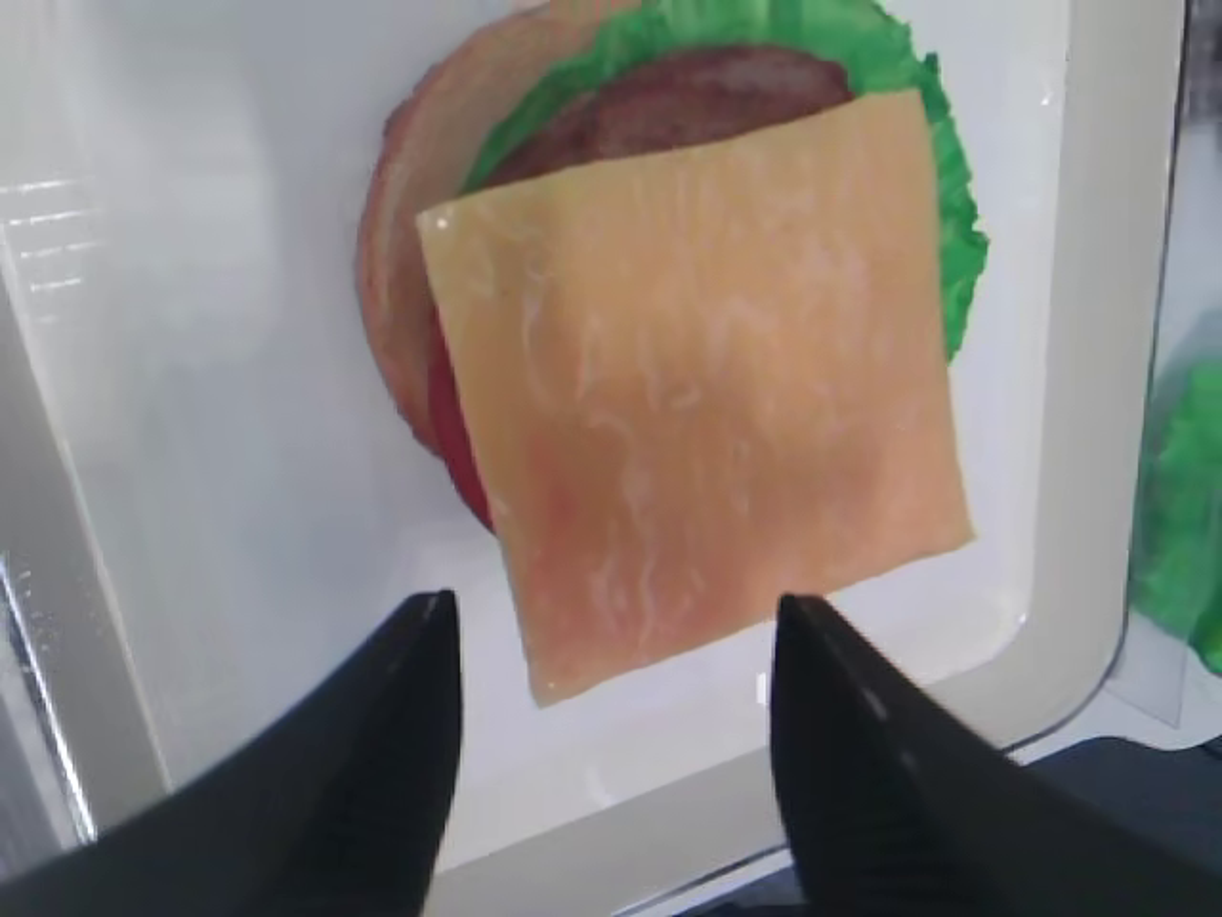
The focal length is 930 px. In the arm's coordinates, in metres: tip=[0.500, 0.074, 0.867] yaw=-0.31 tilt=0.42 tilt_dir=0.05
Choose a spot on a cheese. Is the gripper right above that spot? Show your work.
Cheese: pixel (694, 335)
Going straight down, the gripper lands at: (539, 546)
Gap right in the image ≈ 0.026 m
Gap up in the image ≈ 0.033 m
Image right, in the arm's axes = (cos(yaw), sin(yaw)) = (cos(-0.31), sin(-0.31)) = (0.952, -0.305)
Image up, in the arm's axes = (-sin(yaw), cos(yaw)) = (0.305, 0.952)
Move = gap right × image right + gap up × image up = 0.026 × (0.952, -0.305) + 0.033 × (0.305, 0.952) = (0.035, 0.023) m
Goal = tip + move = (0.500, 0.074) + (0.035, 0.023) = (0.535, 0.097) m
Distance to move = √(0.035² + 0.023²) = 0.042 m
Lined up (within 0.02 m)? 0.042 ≥ 0.02, so no
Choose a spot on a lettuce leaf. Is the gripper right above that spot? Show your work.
Lettuce leaf: pixel (850, 33)
Going straight down, the gripper lands at: (539, 546)
Gap right in the image ≈ 0.071 m
Gap up in the image ≈ 0.084 m
Image right, in the arm's axes = (cos(yaw), sin(yaw)) = (cos(-0.31), sin(-0.31)) = (0.952, -0.305)
Image up, in the arm's axes = (-sin(yaw), cos(yaw)) = (0.305, 0.952)
Move = gap right × image right + gap up × image up = 0.071 × (0.952, -0.305) + 0.084 × (0.305, 0.952) = (0.093, 0.058) m
Goal = tip + move = (0.500, 0.074) + (0.093, 0.058) = (0.593, 0.132) m
Distance to move = √(0.093² + 0.058²) = 0.110 m
Lined up (within 0.02 m)? 0.110 ≥ 0.02, so no
